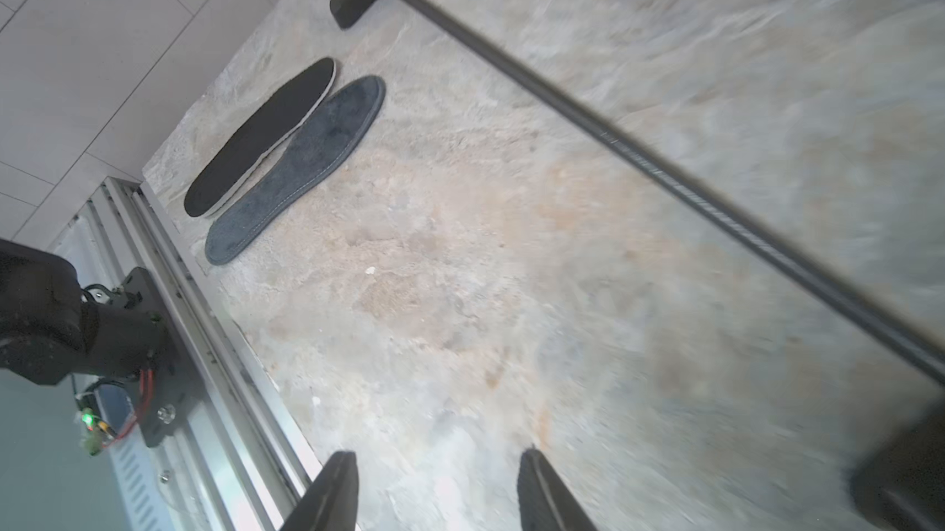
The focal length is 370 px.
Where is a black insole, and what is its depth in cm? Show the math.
Location: (294, 100)
Edge pixels: (185, 211), (333, 61)
Apparent size = √((333 - 185)² + (211 - 61)²) = 211 px
Real size ≈ 24.7 cm
Distance from the camera = focal length × real size / apparent size = 370 × 24.7 / 211 = 43.3 cm
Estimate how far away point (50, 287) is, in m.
0.303
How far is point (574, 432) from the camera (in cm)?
23.6
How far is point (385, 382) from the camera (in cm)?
29.6
